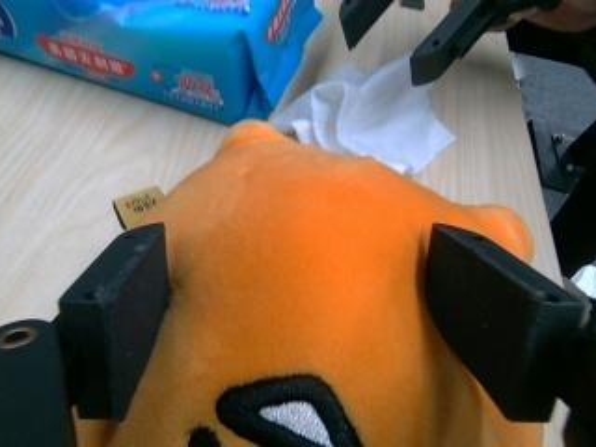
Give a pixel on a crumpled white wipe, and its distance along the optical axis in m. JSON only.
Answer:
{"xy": [373, 116], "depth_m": 0.247}

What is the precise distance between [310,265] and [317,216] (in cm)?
1.2

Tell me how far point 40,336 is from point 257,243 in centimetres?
4.4

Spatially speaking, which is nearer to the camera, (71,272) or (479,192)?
(71,272)

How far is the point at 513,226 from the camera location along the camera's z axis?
0.385ft

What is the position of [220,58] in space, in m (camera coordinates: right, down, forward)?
(-0.040, -0.085, 0.205)

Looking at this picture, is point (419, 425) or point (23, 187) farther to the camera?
point (23, 187)

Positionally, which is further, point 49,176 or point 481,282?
point 49,176

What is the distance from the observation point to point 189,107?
235mm

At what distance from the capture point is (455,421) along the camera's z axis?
0.085 m

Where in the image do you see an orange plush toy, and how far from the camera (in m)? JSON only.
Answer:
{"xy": [313, 231], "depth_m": 0.089}

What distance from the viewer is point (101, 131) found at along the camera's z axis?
22.4 cm

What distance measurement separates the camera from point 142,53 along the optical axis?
21.0cm

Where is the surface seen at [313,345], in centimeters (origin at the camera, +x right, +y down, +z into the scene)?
(0.3, 2.4, 8.0)

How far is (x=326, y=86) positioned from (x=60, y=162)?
5.91 inches

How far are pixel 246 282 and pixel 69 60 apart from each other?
0.216 meters

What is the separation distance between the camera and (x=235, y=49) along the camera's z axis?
0.202m

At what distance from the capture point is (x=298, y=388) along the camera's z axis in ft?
0.253

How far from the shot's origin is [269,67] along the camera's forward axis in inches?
8.70
